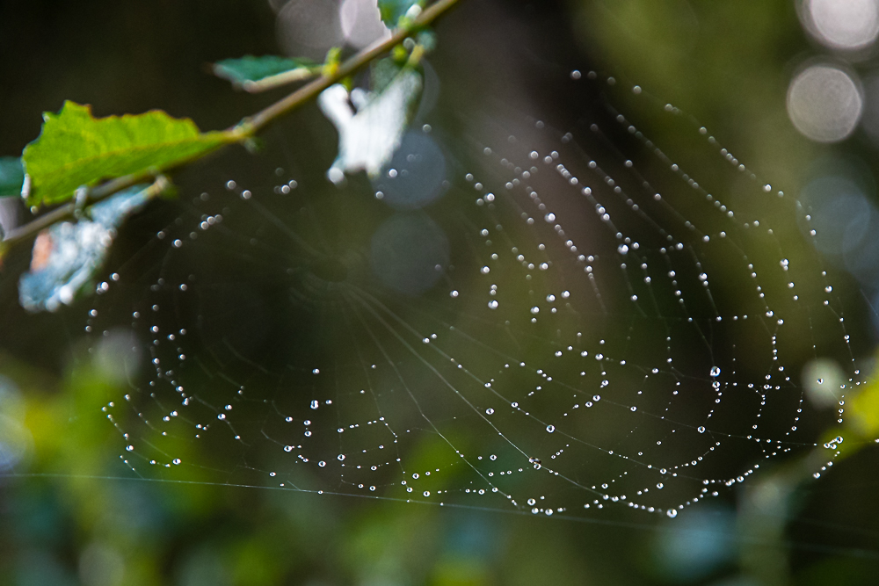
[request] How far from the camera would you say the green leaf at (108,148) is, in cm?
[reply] ~17.2 cm
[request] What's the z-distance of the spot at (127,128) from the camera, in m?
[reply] ~0.173 m
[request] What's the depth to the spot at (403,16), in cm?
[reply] ~18.6 cm
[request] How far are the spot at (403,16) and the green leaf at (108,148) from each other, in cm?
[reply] ~6.7 cm
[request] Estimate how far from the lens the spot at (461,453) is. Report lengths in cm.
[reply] ~25.4 cm
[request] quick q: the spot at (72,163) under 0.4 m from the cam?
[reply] yes
